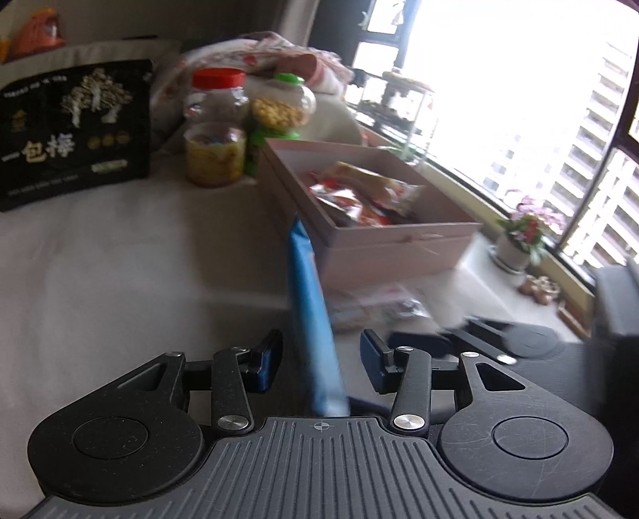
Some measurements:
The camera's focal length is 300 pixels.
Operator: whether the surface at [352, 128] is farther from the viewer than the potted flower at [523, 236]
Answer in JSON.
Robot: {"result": false}
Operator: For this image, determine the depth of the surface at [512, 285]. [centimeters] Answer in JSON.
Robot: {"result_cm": 149.9}
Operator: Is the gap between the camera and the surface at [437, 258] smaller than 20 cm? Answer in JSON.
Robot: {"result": false}
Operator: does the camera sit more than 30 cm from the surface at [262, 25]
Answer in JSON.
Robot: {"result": true}
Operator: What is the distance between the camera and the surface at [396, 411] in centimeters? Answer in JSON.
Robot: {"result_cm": 6.6}
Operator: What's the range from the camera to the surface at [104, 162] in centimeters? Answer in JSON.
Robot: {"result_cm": 29.0}
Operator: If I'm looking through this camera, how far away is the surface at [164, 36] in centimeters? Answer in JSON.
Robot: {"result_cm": 71.6}
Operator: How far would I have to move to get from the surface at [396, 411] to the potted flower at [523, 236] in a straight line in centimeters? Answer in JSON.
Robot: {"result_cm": 188.4}
